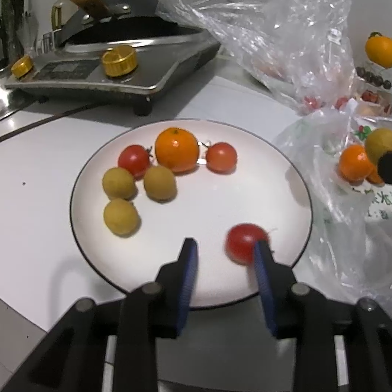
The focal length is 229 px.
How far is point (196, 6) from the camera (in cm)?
36.4
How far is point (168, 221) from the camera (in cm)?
16.2
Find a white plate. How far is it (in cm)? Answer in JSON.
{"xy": [212, 278], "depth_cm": 13.4}
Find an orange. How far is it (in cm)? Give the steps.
Position in the image: (176, 148)
Edge pixels: (176, 127), (176, 174)
Apparent size = 174 - 127 = 47 px
Actual size ≈ 4.0 cm
Distance from the camera = focal length * actual size / apparent size = 229 * 4.0 / 47 = 19.5 cm
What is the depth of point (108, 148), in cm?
17.7
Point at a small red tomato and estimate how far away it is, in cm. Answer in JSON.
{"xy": [246, 247], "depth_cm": 12.8}
